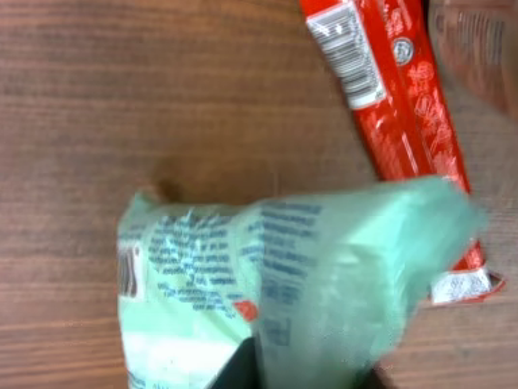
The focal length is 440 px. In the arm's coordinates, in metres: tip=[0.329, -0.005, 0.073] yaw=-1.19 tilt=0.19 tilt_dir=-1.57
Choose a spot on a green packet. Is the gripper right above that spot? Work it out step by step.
Green packet: at (302, 272)
Spot straight below the gripper: (264, 185)
Error right in the image ≈ -0.001 m
Error up in the image ≈ 0.027 m, ignoring height (the point only appears below the landing spot because of the viewpoint)
Image right, in the arm's axes = (cos(yaw), sin(yaw)) = (cos(-1.19), sin(-1.19)) = (0.372, -0.928)
Image up, in the arm's axes = (-sin(yaw), cos(yaw)) = (0.928, 0.372)
Move = error right × image right + error up × image up = -0.001 × (0.372, -0.928) + 0.027 × (0.928, 0.372) = (0.025, 0.011) m
New position = tip + move = (0.329, -0.005) + (0.025, 0.011) = (0.354, 0.006) m
Distance to move = √(0.025² + 0.011²) = 0.027 m
Lined up (within 0.02 m)? 0.027 ≥ 0.02, so no
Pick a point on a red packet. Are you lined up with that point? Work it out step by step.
Red packet: at (359, 2)
Spot straight below the gripper: (264, 185)
Error right in the image ≈ 0.031 m
Error up in the image ≈ 0.065 m
Image right, in the arm's axes = (cos(yaw), sin(yaw)) = (cos(-1.19), sin(-1.19)) = (0.372, -0.928)
Image up, in the arm's axes = (-sin(yaw), cos(yaw)) = (0.928, 0.372)
Move = error right × image right + error up × image up = 0.031 × (0.372, -0.928) + 0.065 × (0.928, 0.372) = (0.072, -0.005) m
New position = tip + move = (0.329, -0.005) + (0.072, -0.005) = (0.401, -0.010) m
Distance to move = √(0.072² + (-0.005)²) = 0.072 m
Lined up (within 0.02 m)? 0.072 ≥ 0.02, so no
